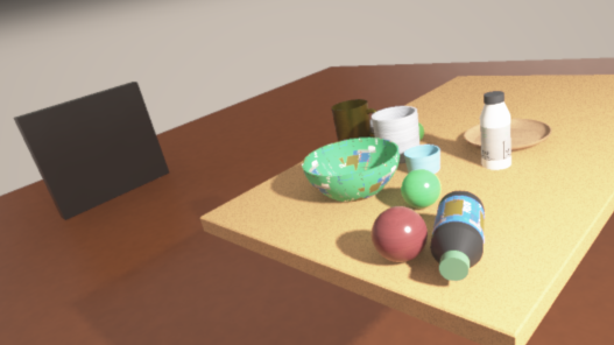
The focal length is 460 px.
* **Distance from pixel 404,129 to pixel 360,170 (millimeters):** 105
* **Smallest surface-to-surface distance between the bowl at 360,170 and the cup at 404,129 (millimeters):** 29
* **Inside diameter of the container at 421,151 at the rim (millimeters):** 55
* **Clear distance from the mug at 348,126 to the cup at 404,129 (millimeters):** 40
